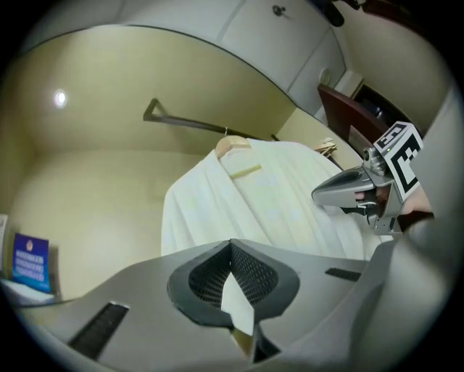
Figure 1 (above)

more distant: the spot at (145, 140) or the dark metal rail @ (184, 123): the spot at (145, 140)
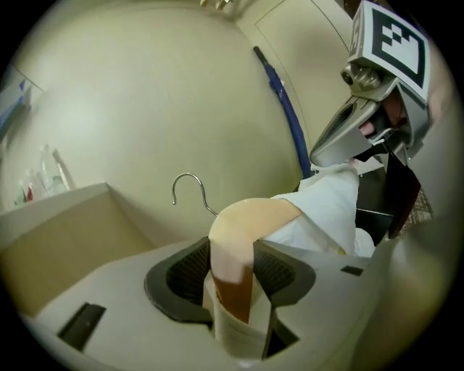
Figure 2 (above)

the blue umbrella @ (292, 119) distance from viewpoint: 49.5 cm
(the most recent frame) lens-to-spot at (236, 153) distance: 41.6 cm
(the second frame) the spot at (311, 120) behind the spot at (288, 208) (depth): 36.9 cm
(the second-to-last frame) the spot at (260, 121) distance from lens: 68.2 cm
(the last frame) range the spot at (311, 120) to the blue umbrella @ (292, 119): 13.0 cm
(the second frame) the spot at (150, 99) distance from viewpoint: 23.9 cm
